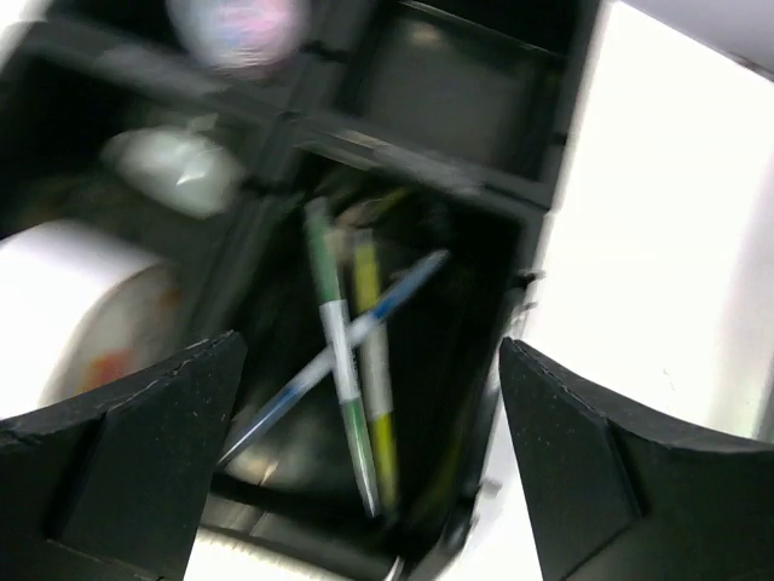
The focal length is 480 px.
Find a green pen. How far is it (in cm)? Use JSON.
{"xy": [334, 314], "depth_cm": 24.2}
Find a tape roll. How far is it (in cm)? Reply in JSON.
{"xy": [87, 301], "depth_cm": 17.0}
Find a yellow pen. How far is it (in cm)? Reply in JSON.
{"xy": [375, 357], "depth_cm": 24.8}
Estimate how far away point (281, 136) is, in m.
0.198
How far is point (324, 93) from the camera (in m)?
0.204
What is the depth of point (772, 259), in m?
0.301
